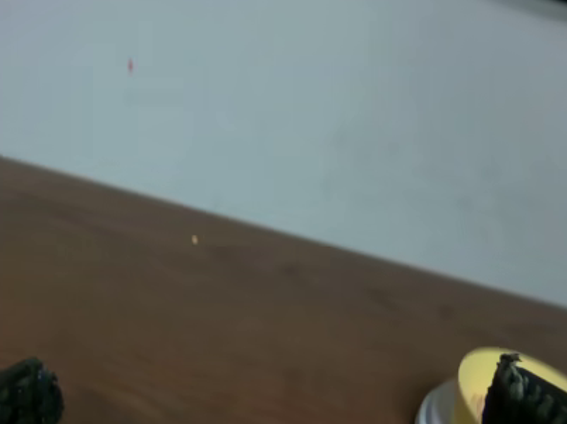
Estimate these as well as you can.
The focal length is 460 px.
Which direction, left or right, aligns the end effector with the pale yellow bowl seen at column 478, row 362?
Right for the pale yellow bowl seen at column 478, row 362.

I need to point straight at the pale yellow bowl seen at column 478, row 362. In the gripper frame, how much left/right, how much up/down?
It's 15.6 centimeters right and 17.6 centimeters down in the gripper's frame.

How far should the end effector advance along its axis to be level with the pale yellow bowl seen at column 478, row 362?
20.2 centimeters forward.

